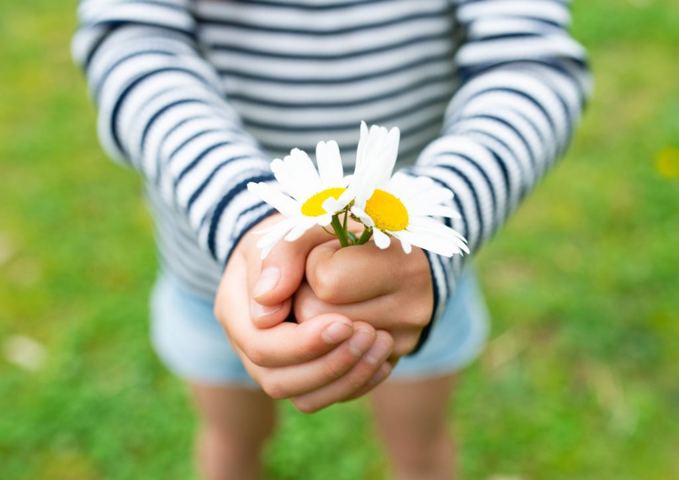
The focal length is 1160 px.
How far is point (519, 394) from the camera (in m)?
1.226
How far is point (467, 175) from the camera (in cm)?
63.8
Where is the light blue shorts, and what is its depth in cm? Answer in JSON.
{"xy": [221, 365], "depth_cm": 88.2}
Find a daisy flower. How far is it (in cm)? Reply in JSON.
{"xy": [398, 199], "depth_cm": 54.3}
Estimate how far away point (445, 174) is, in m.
0.632
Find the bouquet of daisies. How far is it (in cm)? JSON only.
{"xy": [358, 199], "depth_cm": 52.7}
